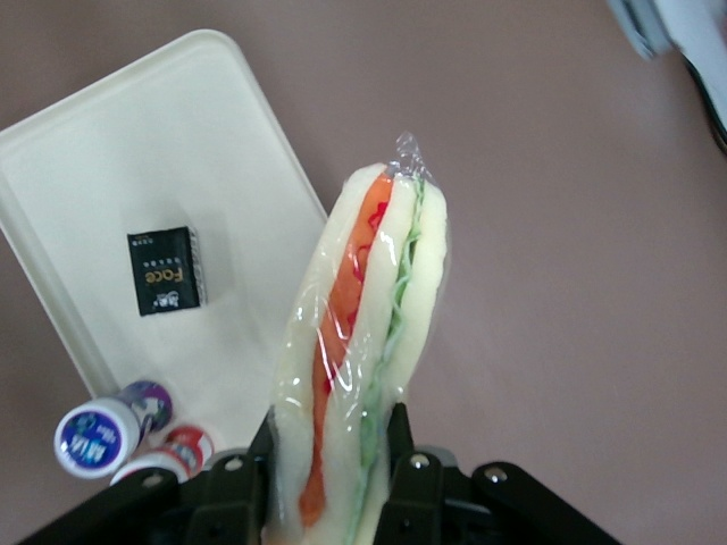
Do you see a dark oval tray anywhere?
No.
what depth is the tray at (x=136, y=159) at
[inches] Digits only.
15.9
Now determine: the surface at (x=368, y=32) or the sandwich, which is farther from the camera?
surface at (x=368, y=32)
I need to know which is nearer the camera, the surface at (x=344, y=349) or the surface at (x=625, y=424).
surface at (x=344, y=349)
